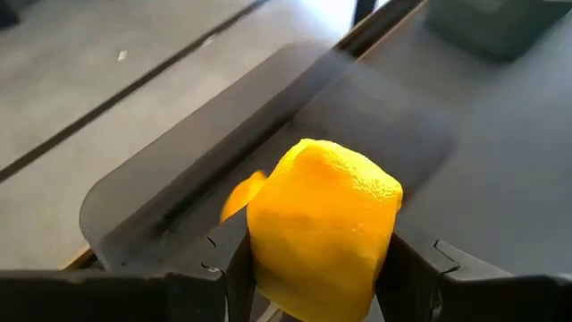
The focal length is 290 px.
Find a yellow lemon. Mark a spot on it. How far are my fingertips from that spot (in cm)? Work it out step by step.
Where the fingertips would meet: pixel (315, 215), depth ≈ 11.0 cm
Yellow lemon: pixel (323, 208), depth ≈ 7.3 cm
Forward = object depth - fingertip depth = 7.3 - 11.0 = -3.7 cm
Right of the fingertips ≈ -0.1 cm
Down from the fingertips ≈ -0.8 cm
Total distance = √(forward² + right² + down²) = √((-3.7)² + (-0.1)² + (-0.8)²) = 3.8 cm
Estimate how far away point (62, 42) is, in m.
1.762
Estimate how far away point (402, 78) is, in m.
0.313
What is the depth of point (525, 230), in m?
0.222
